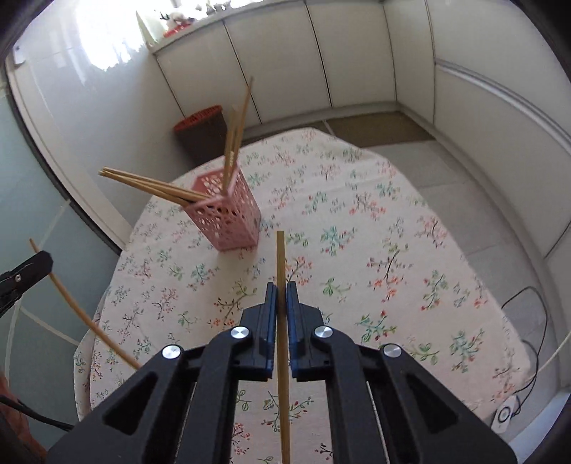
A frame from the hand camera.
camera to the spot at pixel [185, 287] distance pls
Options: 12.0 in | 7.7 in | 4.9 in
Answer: 12.0 in
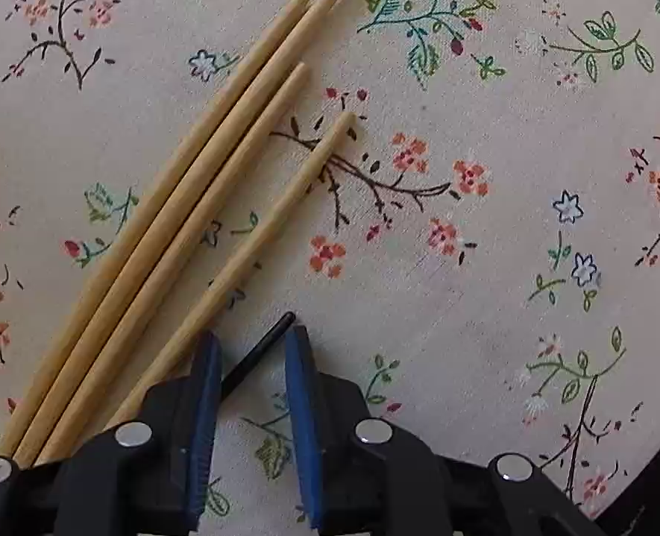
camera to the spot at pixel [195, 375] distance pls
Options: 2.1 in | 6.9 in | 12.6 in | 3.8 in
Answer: 3.8 in
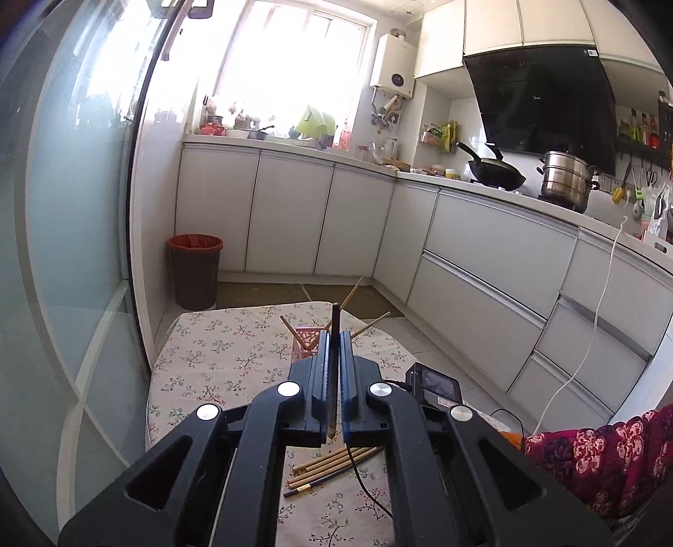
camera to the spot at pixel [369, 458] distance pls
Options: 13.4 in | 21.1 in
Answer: 13.4 in
